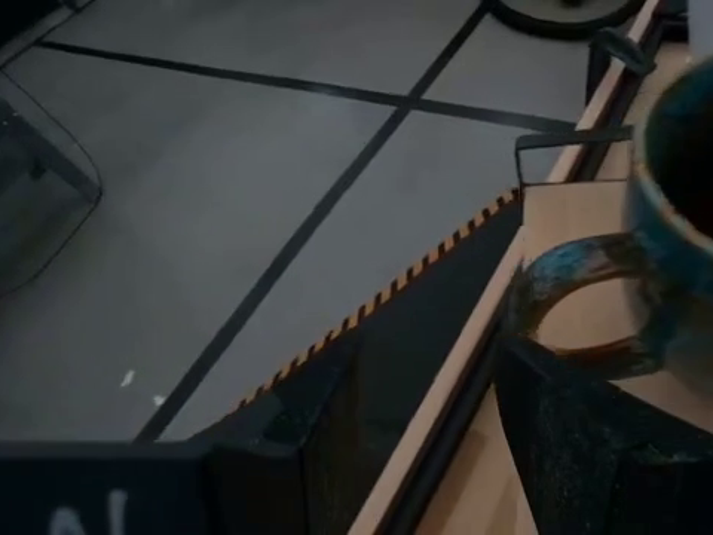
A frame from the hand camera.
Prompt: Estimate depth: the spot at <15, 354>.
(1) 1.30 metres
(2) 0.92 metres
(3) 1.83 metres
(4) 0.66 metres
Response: 3

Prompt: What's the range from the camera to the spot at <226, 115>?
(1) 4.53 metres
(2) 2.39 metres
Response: 2

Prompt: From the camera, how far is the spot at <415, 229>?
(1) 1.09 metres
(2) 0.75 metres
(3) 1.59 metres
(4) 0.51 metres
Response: 3

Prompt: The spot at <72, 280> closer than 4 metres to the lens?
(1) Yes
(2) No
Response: 1

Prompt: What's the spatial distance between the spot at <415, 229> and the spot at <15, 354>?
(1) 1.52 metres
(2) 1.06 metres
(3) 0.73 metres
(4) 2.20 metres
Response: 1

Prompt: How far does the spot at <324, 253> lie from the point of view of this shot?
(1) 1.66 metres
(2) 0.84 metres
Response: 1

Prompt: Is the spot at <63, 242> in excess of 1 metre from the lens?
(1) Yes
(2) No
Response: 1

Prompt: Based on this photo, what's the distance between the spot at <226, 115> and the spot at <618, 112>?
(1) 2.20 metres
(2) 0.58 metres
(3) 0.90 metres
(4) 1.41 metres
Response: 1

